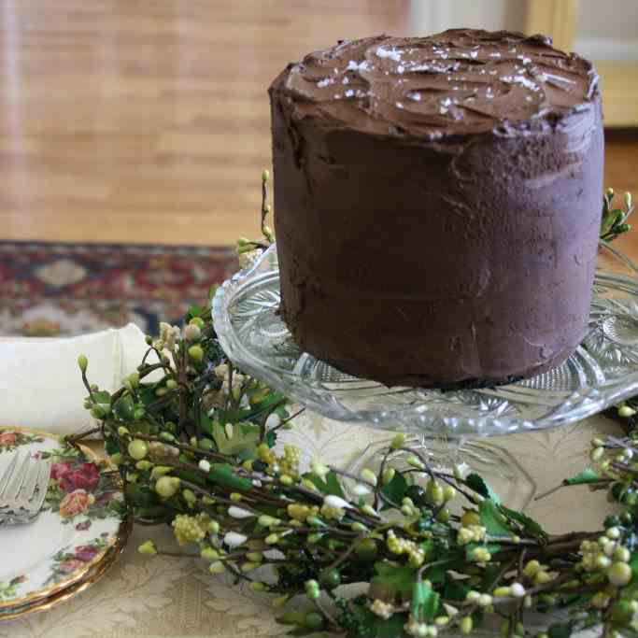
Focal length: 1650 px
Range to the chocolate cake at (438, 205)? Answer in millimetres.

Approximately 812 mm

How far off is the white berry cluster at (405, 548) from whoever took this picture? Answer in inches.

Approximately 31.1 in

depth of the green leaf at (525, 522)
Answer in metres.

Approximately 0.819 m

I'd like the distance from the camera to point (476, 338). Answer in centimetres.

Approximately 84.9 cm

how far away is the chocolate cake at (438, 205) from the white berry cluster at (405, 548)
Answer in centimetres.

Approximately 16.8 cm

